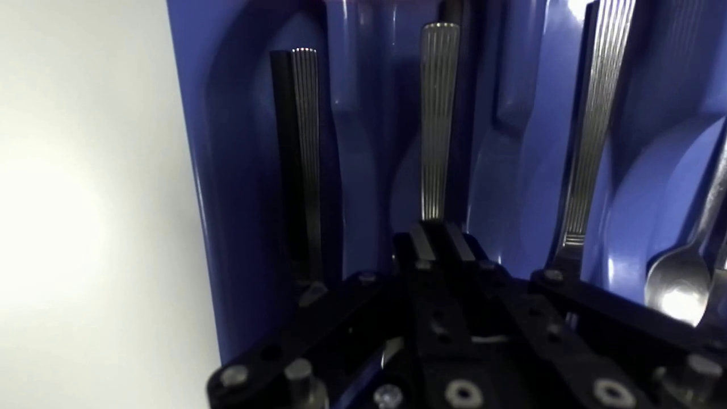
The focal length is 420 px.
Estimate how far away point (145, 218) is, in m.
0.26
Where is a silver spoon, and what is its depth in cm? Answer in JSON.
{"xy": [677, 279], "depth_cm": 20.0}
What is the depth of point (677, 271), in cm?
19.9
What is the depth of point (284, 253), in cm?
24.7
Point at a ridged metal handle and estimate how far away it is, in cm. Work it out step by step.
Location: (440, 33)
Edge pixels: (420, 120), (451, 122)
Span in pixels = √((451 − 420)² + (122 − 120)²) = 31 px
True span ≈ 1.2 cm
Distance = focal length × true span / span in pixels = 420 × 1.2 / 31 = 16.3 cm
